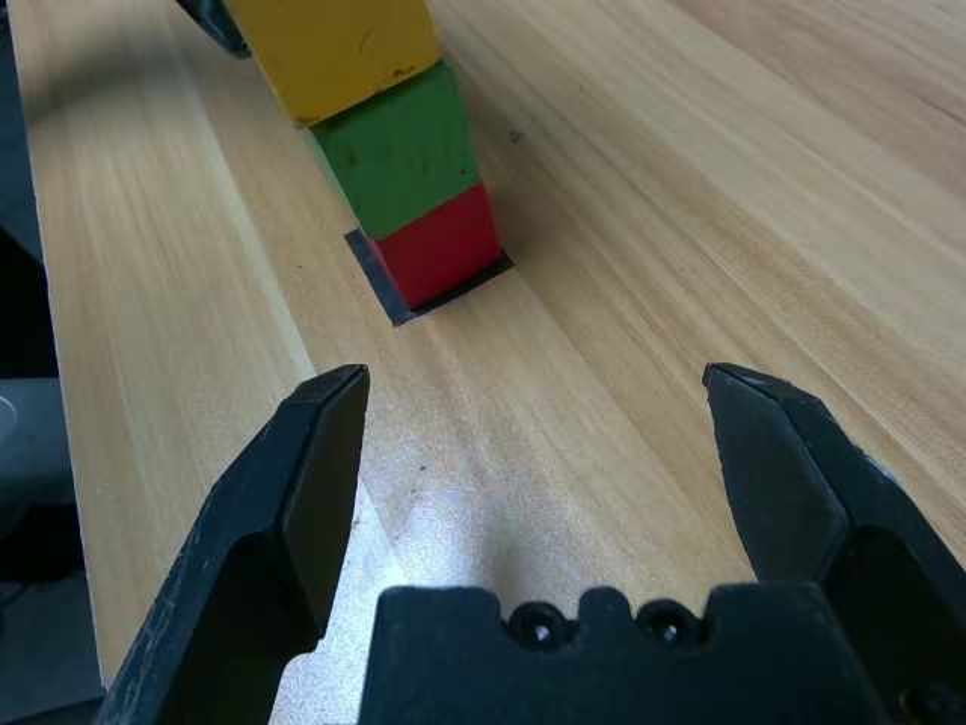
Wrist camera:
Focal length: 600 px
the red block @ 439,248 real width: 1.6 inches
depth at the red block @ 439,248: 7.7 inches
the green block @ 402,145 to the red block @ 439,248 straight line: 1.7 inches
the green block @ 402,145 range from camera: 6.2 inches
